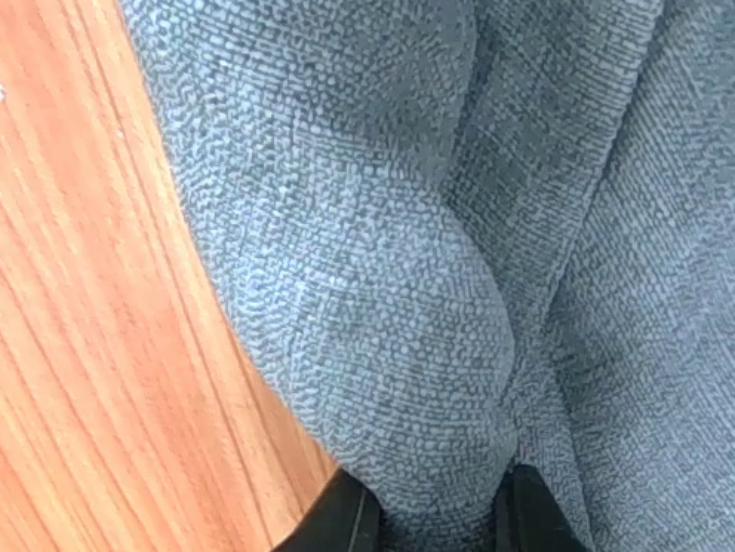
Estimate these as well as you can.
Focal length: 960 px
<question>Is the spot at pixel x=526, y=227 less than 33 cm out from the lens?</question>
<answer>Yes</answer>
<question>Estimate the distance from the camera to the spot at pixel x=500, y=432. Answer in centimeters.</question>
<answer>About 12.3 cm</answer>
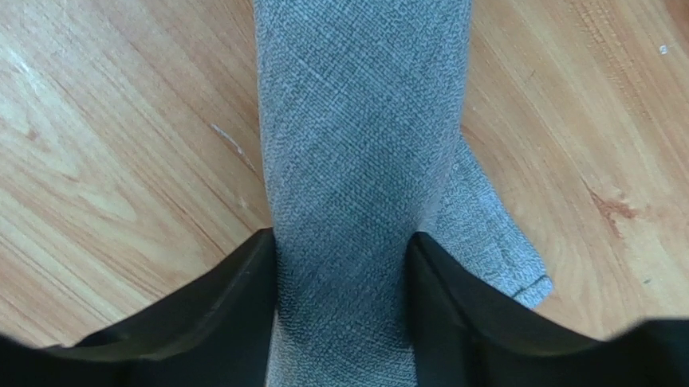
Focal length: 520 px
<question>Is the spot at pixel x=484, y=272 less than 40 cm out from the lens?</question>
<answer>Yes</answer>
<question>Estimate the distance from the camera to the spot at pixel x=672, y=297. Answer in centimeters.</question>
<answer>About 21.2 cm</answer>
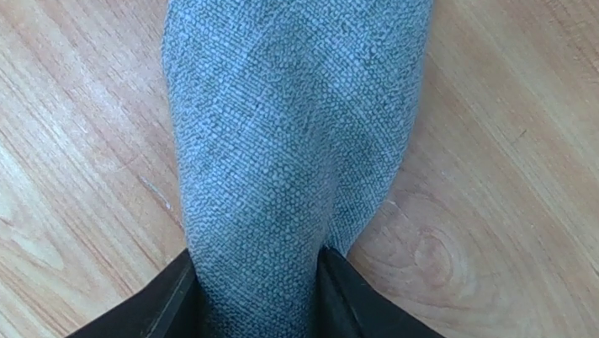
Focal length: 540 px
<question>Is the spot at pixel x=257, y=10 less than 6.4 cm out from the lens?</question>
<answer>No</answer>
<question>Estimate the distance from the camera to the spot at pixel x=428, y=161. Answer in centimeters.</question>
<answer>About 15.2 cm</answer>
